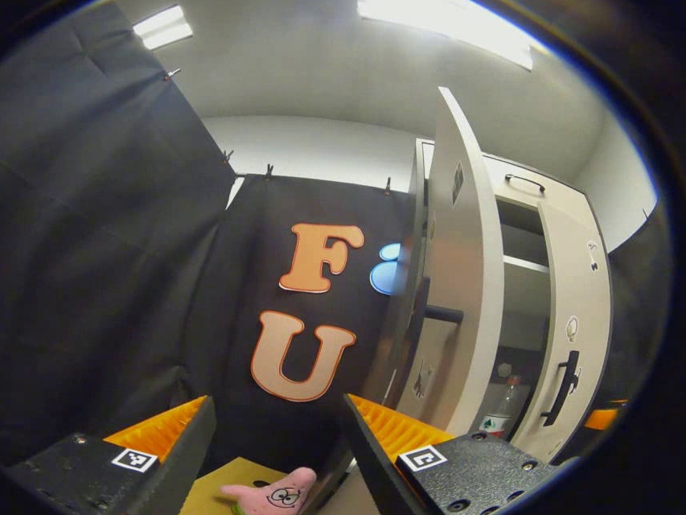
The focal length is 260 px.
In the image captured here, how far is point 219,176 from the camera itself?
35.17 inches

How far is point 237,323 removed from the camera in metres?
0.774

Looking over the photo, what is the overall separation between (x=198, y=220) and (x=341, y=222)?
515 mm

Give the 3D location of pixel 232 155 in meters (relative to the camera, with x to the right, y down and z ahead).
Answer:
(-0.509, -0.582, 1.088)

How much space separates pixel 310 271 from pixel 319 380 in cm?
41.0

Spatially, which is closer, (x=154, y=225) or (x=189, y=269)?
(x=154, y=225)

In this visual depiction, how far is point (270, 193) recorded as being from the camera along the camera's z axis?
1056mm

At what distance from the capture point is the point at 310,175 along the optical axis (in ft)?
3.656

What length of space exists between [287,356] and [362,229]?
568mm

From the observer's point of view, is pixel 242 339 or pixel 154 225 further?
pixel 242 339

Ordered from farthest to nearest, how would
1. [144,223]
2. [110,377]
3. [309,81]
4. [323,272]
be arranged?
[309,81]
[323,272]
[144,223]
[110,377]

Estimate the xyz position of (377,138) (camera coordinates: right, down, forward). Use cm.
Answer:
(27.5, -88.8, 155.0)

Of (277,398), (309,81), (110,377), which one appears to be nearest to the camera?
(110,377)

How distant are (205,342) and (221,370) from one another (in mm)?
125

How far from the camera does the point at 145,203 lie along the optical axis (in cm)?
48.7

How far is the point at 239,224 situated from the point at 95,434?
0.940 m

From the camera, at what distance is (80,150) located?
0.255 meters

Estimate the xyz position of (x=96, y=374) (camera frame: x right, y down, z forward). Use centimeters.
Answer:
(-50.7, 28.6, 29.8)

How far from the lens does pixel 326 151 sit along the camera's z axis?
1464 millimetres

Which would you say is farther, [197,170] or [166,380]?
[197,170]

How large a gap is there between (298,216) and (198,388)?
0.791 metres

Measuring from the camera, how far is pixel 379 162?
143.7 centimetres

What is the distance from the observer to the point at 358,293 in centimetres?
84.9
